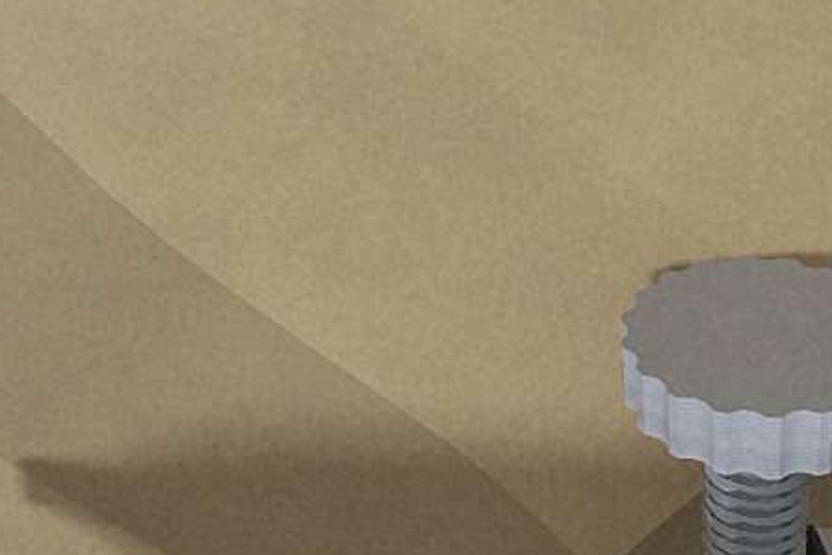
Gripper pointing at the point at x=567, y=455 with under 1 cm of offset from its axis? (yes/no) No
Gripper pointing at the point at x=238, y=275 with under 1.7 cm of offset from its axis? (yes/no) No
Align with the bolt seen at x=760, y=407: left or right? right
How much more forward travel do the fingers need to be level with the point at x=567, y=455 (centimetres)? 1.2
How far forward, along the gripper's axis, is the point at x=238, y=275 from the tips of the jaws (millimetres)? 13
